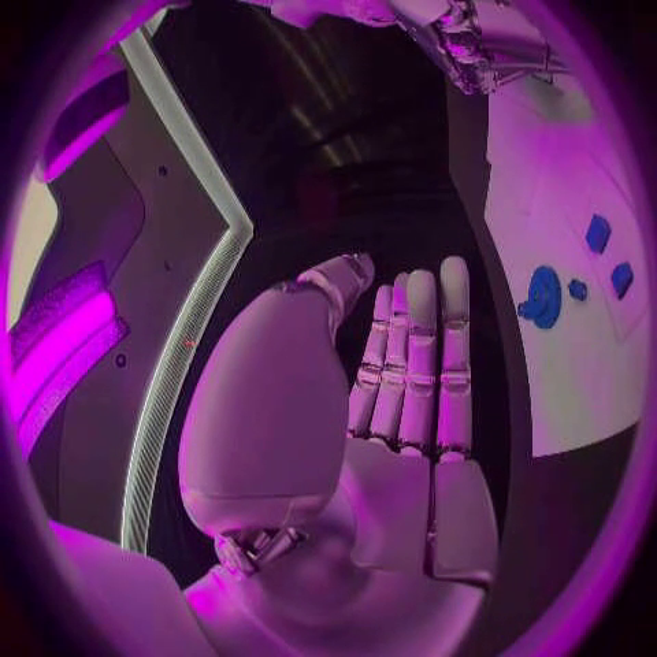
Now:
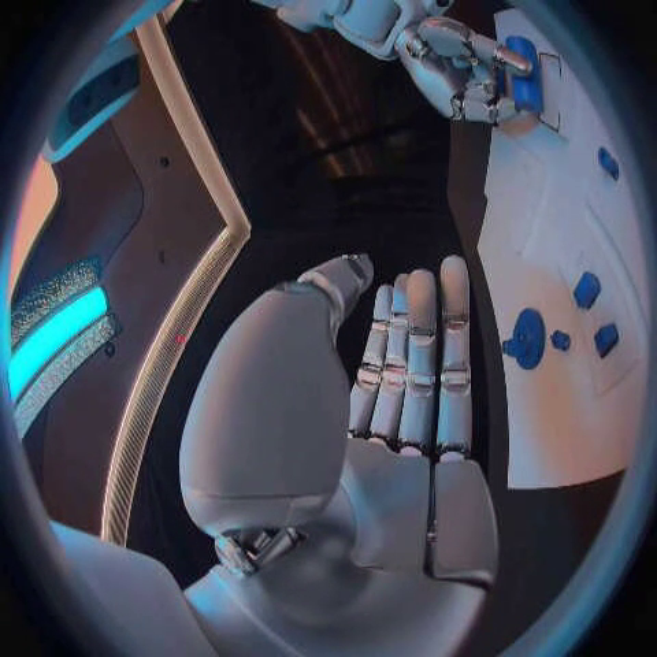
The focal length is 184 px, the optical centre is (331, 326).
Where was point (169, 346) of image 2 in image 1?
[179, 352]
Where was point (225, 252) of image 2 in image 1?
[229, 253]
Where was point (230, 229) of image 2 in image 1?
[233, 229]
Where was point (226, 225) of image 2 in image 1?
[228, 226]
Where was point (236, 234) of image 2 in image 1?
[239, 234]
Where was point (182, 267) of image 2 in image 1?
[187, 272]
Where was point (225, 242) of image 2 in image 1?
[229, 243]
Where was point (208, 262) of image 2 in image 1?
[213, 264]
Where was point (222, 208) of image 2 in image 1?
[223, 210]
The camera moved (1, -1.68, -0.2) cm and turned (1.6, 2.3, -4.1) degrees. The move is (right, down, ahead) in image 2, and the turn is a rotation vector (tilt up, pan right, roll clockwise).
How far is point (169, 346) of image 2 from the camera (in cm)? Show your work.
In image 1: (179, 352)
Lens distortion: too large to triangulate
Estimated depth ≈ 104.7 cm
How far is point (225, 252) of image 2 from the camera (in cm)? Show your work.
In image 1: (229, 253)
Lens distortion: too large to triangulate
Estimated depth ≈ 132.6 cm
